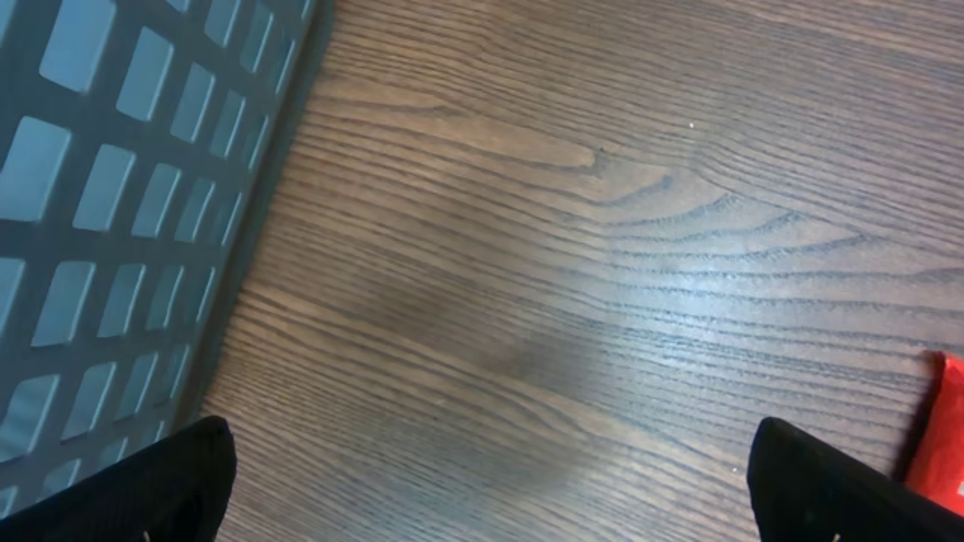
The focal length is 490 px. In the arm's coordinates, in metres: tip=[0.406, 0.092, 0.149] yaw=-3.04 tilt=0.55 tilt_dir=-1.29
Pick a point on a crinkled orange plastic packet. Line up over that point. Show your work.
Crinkled orange plastic packet: pixel (936, 476)
Spot straight below the gripper: (515, 363)
Error right in the picture ~ 0.184 m
Error up in the picture ~ -0.044 m
Picture right, in the arm's axes = (cos(yaw), sin(yaw)) = (cos(-3.04), sin(-3.04)) = (-0.995, -0.101)
Picture up, in the arm's axes = (-sin(yaw), cos(yaw)) = (0.101, -0.995)
Move = error right * picture right + error up * picture up = 0.184 * (-0.995, -0.101) + (-0.044) * (0.101, -0.995) = (-0.188, 0.025) m
New position = tip + move = (0.406, 0.092) + (-0.188, 0.025) = (0.218, 0.117) m
Distance to move = sqrt((-0.188)**2 + 0.025**2) = 0.190 m
Lined up to begin with (within 0.02 m)? 0.190 >= 0.02, so no
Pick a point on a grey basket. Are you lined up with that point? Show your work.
Grey basket: pixel (155, 85)
Spot straight below the gripper: (515, 363)
Error right in the picture ~ -0.107 m
Error up in the picture ~ 0.096 m
Picture right, in the arm's axes = (cos(yaw), sin(yaw)) = (cos(-3.04), sin(-3.04)) = (-0.995, -0.101)
Picture up, in the arm's axes = (-sin(yaw), cos(yaw)) = (0.101, -0.995)
Move = error right * picture right + error up * picture up = -0.107 * (-0.995, -0.101) + 0.096 * (0.101, -0.995) = (0.116, -0.085) m
New position = tip + move = (0.406, 0.092) + (0.116, -0.085) = (0.522, 0.007) m
Distance to move = sqrt(0.116**2 + (-0.085)**2) = 0.144 m
Lined up (within 0.02 m)? 0.144 >= 0.02, so no
